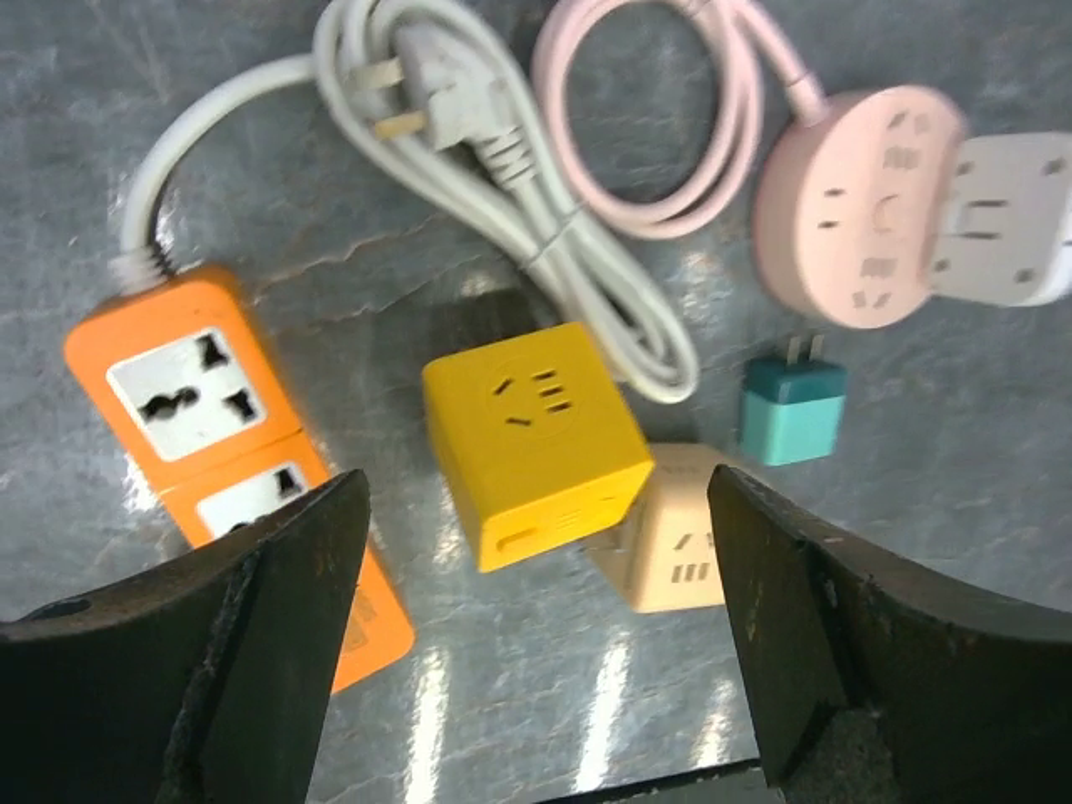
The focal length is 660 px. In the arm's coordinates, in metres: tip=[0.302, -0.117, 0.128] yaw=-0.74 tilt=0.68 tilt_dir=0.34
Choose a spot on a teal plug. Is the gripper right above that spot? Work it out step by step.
Teal plug: at (794, 397)
Going straight down, the gripper lands at: (466, 409)
Gap right in the picture ≈ 0.159 m
Gap up in the picture ≈ -0.021 m
Picture right, in the arm's axes = (cos(yaw), sin(yaw)) = (cos(-0.74), sin(-0.74)) = (0.738, -0.674)
Picture up, in the arm's axes = (-sin(yaw), cos(yaw)) = (0.674, 0.738)
Move = gap right * picture right + gap up * picture up = 0.159 * (0.738, -0.674) + (-0.021) * (0.674, 0.738) = (0.103, -0.123) m
New position = tip + move = (0.302, -0.117) + (0.103, -0.123) = (0.405, -0.240) m
Length of the move = sqrt(0.103^2 + (-0.123)^2) = 0.160 m
Lined up (within 0.02 m)? 0.160 >= 0.02, so no
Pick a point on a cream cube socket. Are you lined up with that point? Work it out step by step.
Cream cube socket: at (657, 556)
Going straight down, the gripper lands at: (466, 409)
Gap right in the picture ≈ 0.073 m
Gap up in the picture ≈ -0.068 m
Picture right, in the arm's axes = (cos(yaw), sin(yaw)) = (cos(-0.74), sin(-0.74)) = (0.738, -0.674)
Picture up, in the arm's axes = (-sin(yaw), cos(yaw)) = (0.674, 0.738)
Move = gap right * picture right + gap up * picture up = 0.073 * (0.738, -0.674) + (-0.068) * (0.674, 0.738) = (0.008, -0.099) m
New position = tip + move = (0.302, -0.117) + (0.008, -0.099) = (0.310, -0.216) m
Length of the move = sqrt(0.008^2 + (-0.099)^2) = 0.099 m
Lined up (within 0.02 m)? 0.099 >= 0.02, so no
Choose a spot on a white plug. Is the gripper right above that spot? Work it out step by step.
White plug: at (1002, 247)
Going straight down, the gripper lands at: (466, 409)
Gap right in the picture ≈ 0.214 m
Gap up in the picture ≈ 0.046 m
Picture right, in the arm's axes = (cos(yaw), sin(yaw)) = (cos(-0.74), sin(-0.74)) = (0.738, -0.674)
Picture up, in the arm's axes = (-sin(yaw), cos(yaw)) = (0.674, 0.738)
Move = gap right * picture right + gap up * picture up = 0.214 * (0.738, -0.674) + 0.046 * (0.674, 0.738) = (0.189, -0.110) m
New position = tip + move = (0.302, -0.117) + (0.189, -0.110) = (0.491, -0.227) m
Length of the move = sqrt(0.189^2 + (-0.110)^2) = 0.219 m
Lined up (within 0.02 m)? 0.219 >= 0.02, so no
